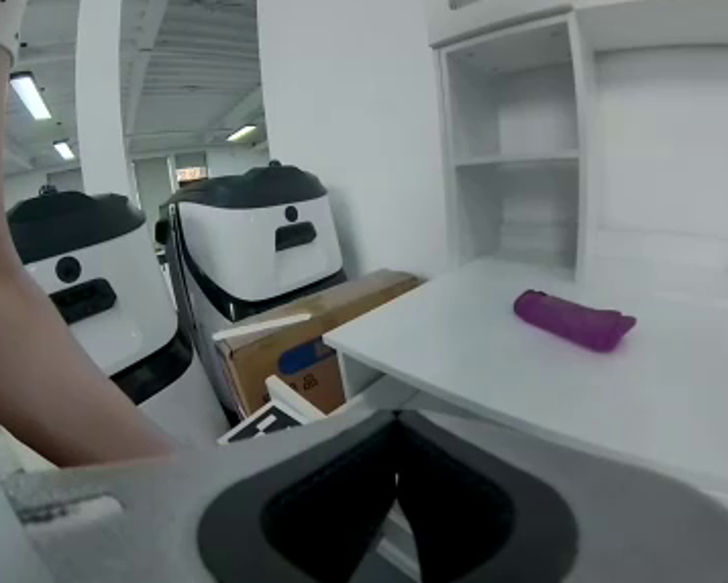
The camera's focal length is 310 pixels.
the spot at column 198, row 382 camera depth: 0.840 meters
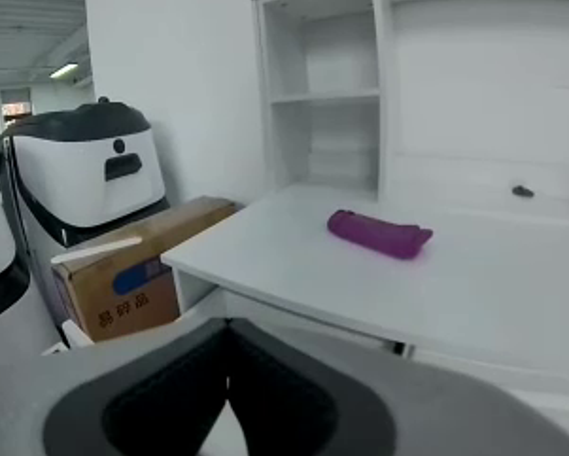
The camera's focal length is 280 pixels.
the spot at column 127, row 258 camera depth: 0.660 meters
